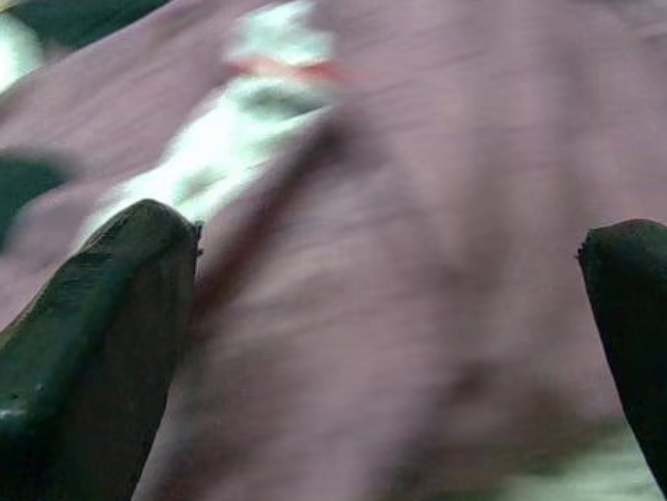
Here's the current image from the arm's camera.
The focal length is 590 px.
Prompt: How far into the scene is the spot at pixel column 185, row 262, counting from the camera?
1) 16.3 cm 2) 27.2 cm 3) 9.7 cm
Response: 3

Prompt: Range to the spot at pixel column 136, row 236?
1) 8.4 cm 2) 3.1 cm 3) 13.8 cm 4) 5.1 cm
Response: 1

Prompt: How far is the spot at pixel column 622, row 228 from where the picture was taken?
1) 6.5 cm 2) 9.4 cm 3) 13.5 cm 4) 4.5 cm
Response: 2

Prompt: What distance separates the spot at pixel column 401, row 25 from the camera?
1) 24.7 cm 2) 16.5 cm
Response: 2

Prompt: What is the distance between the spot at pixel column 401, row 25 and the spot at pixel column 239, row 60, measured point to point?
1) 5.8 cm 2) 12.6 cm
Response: 2

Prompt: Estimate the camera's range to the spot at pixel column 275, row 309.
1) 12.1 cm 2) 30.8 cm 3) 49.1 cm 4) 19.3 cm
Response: 1

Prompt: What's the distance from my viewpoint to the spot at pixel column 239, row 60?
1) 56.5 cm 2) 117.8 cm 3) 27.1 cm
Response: 3

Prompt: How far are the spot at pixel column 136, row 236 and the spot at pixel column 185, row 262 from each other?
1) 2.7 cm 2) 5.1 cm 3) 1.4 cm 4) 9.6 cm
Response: 3

